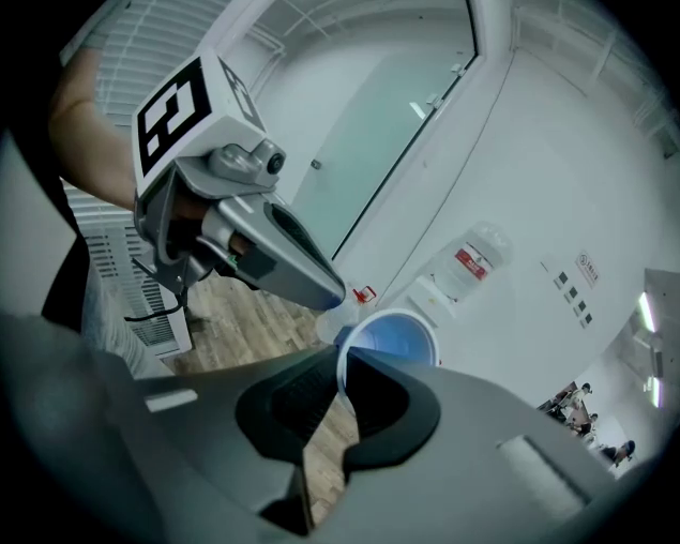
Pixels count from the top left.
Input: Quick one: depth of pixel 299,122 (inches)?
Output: approximately 39.5 in
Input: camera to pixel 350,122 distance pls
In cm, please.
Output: approximately 100.8 cm
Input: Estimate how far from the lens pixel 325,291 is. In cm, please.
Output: approximately 10.9 cm
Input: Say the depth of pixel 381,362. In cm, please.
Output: approximately 8.2 cm
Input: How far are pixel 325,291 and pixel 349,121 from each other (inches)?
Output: approximately 60.0 in
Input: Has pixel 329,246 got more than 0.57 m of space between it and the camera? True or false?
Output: true
